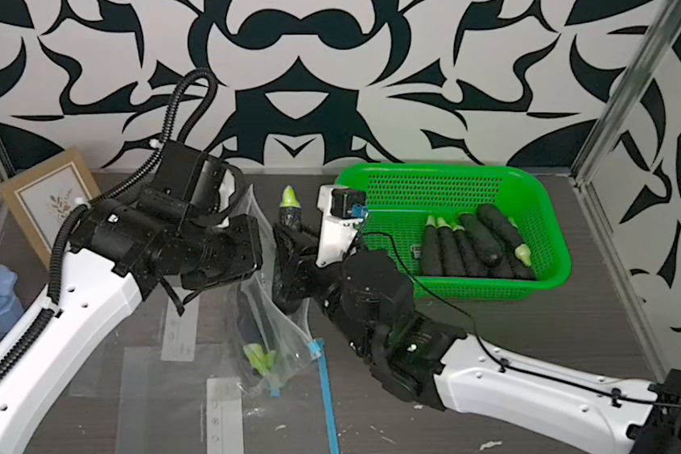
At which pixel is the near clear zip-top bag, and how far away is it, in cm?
(253, 448), 88.6 cm
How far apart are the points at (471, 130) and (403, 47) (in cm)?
25.1
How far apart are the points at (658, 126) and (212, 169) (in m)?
0.865
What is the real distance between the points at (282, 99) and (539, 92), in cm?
47.7
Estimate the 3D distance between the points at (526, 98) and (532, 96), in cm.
1.1
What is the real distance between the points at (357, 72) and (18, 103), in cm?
63.0
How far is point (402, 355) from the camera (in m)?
0.619
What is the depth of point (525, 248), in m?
1.051
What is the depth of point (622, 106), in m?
1.118
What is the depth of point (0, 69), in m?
1.088
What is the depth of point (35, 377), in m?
0.445
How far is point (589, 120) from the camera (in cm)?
118.4
